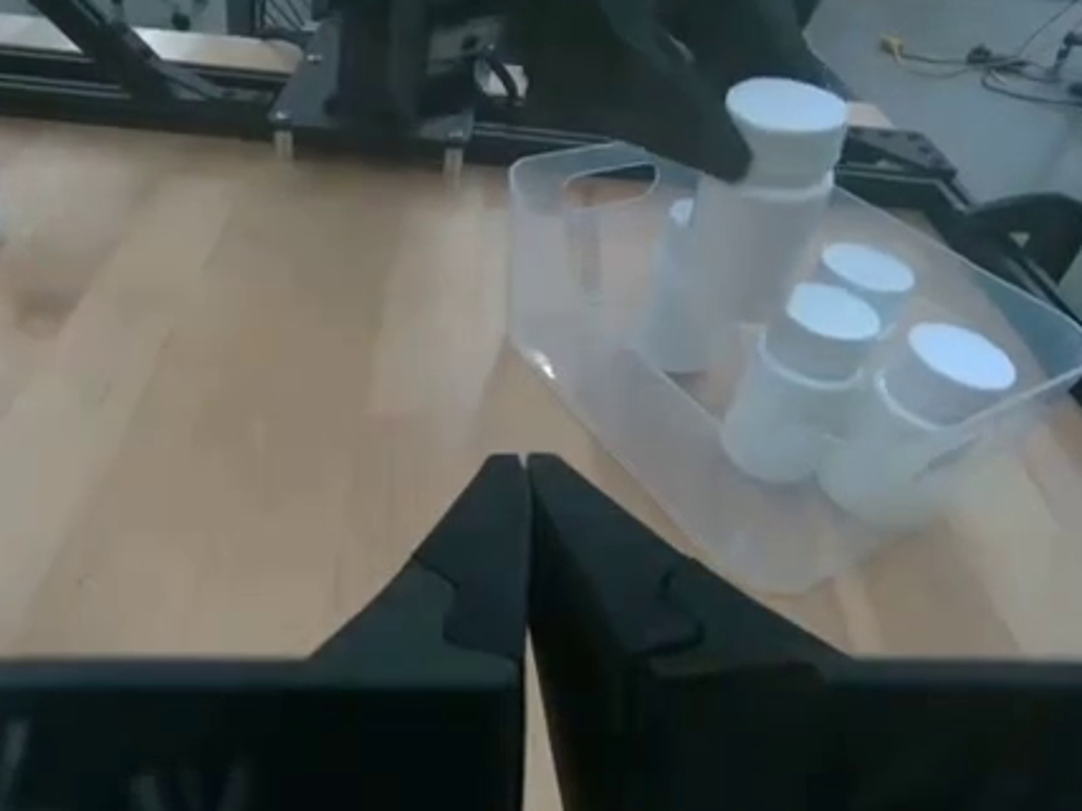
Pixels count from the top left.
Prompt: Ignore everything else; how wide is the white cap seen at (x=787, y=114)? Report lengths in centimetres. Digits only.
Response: 3

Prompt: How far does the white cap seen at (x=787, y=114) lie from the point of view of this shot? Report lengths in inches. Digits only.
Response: 10

